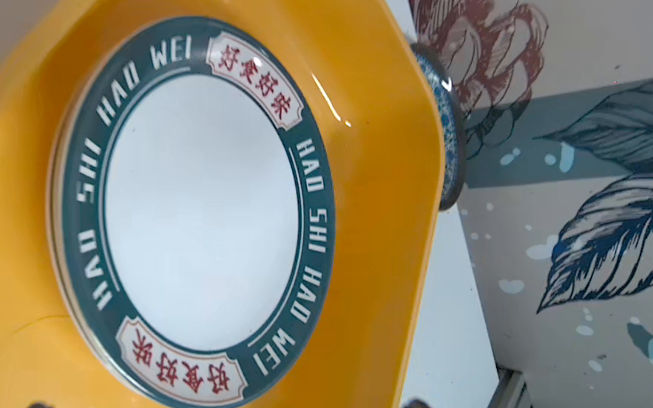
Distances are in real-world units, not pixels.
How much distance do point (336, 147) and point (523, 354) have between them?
0.416 meters

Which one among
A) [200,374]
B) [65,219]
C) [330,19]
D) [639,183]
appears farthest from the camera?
[639,183]

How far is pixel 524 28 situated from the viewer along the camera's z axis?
54.3 centimetres

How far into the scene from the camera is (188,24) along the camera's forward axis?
236mm

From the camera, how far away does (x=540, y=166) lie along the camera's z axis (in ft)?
1.917

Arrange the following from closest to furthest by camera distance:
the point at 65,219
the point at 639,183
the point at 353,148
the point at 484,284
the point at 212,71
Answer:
1. the point at 65,219
2. the point at 212,71
3. the point at 353,148
4. the point at 639,183
5. the point at 484,284

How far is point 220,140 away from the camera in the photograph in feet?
0.884

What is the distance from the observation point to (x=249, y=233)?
0.284m

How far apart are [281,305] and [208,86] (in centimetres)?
12.2

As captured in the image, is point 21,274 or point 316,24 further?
point 316,24

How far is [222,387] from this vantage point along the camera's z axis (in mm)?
243

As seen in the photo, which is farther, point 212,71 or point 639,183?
point 639,183

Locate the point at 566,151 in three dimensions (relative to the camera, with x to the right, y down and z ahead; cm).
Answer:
(23.4, -5.4, 56.6)

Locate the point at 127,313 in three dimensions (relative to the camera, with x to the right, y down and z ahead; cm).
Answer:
(-8.6, 4.4, 20.8)

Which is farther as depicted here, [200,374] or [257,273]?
[257,273]

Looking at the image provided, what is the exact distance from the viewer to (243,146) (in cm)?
28.4

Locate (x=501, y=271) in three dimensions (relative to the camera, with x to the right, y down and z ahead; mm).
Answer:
(195, 69, 654)

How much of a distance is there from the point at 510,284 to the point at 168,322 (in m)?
0.506

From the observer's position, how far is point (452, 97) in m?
0.559

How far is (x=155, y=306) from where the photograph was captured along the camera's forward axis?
0.742 ft

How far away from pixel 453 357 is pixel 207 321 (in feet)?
1.124

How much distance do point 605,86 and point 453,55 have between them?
0.470 ft

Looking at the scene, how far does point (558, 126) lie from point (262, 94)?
1.251 ft
